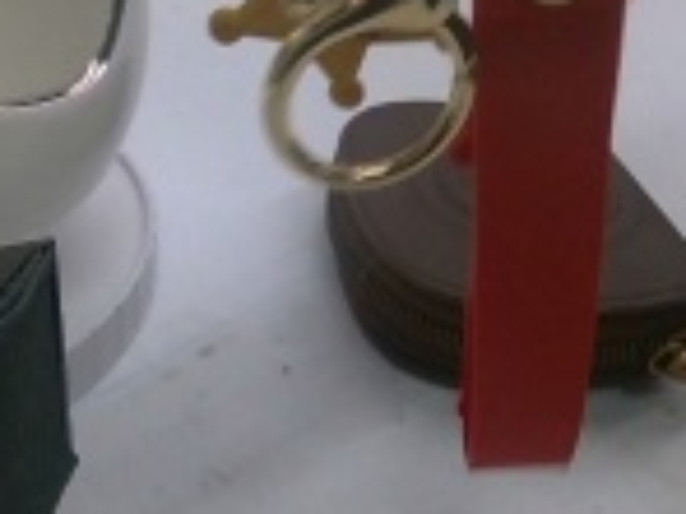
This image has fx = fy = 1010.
camera range to the spot at pixel 498,219 - 12.9 centimeters
dist the spot at pixel 118,261 to the spot at pixel 498,219 - 13.8 centimeters
further back: the spot at pixel 118,261 or the spot at pixel 16,391 - the spot at pixel 118,261
the spot at pixel 577,395 depth - 14.2 centimeters
